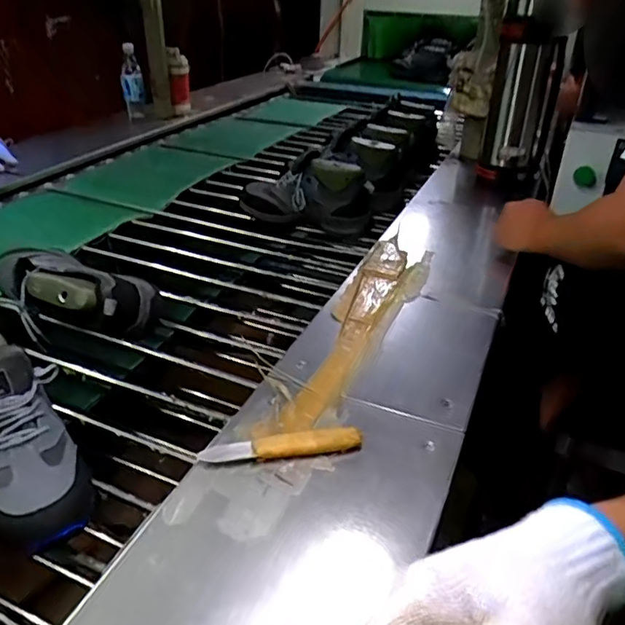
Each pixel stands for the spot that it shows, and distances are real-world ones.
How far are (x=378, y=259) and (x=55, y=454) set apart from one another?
1.903 ft

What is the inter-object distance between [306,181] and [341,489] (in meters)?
0.673

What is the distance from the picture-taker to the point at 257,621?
1.397 ft

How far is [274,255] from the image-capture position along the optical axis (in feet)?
3.362

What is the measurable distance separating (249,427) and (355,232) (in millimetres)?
548

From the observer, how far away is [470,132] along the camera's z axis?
1.367m

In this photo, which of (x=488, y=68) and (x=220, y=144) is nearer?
(x=488, y=68)

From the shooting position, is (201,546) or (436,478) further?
(436,478)

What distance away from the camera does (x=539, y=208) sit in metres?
0.899

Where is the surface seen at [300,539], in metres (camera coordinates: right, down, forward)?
(-0.010, 0.197, 0.491)

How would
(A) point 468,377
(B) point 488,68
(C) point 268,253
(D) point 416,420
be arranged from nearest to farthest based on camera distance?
(D) point 416,420 → (A) point 468,377 → (C) point 268,253 → (B) point 488,68

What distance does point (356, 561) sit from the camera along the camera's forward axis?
1.563 feet

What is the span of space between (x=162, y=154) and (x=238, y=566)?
50.59 inches

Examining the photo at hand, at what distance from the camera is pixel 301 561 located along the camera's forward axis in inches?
18.66

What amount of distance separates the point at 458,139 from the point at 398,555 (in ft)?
3.950

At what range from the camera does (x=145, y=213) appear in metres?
1.210

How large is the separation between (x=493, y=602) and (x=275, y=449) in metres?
0.344

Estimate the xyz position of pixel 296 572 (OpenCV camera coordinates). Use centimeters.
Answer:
(-1.3, 21.3, 46.3)

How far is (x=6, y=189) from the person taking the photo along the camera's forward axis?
1.249 metres

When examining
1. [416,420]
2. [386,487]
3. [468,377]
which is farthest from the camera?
[468,377]

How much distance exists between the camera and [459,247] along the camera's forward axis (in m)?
1.086

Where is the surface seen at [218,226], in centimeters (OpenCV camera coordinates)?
(-19.4, -17.8, 116.3)

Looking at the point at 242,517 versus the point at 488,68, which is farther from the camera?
the point at 488,68
